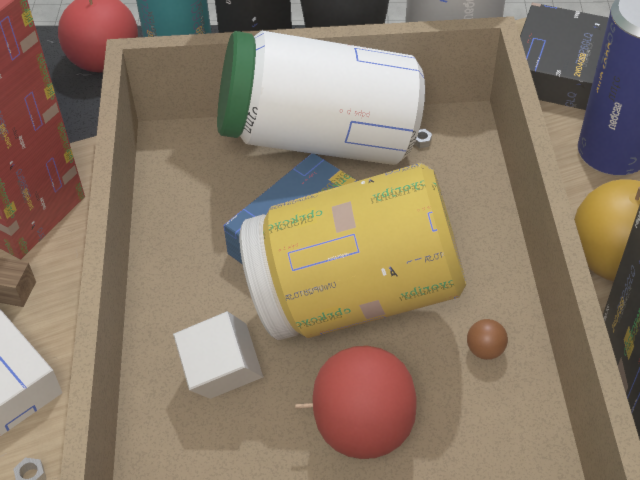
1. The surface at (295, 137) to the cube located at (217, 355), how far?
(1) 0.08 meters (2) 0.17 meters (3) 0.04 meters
(2)
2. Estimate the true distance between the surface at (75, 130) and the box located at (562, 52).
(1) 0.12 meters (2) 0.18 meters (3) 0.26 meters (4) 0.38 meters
(4)
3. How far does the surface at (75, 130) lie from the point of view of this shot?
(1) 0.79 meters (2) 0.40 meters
(1)
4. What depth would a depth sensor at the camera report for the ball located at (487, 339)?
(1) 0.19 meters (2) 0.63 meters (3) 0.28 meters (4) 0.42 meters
(2)
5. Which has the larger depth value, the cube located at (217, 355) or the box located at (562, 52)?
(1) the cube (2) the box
(2)
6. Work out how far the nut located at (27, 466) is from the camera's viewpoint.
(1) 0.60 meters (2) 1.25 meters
(1)
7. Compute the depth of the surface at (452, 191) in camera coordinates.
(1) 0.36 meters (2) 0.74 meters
(2)
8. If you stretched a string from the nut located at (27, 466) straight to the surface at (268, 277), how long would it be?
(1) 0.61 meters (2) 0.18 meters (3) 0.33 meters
(2)
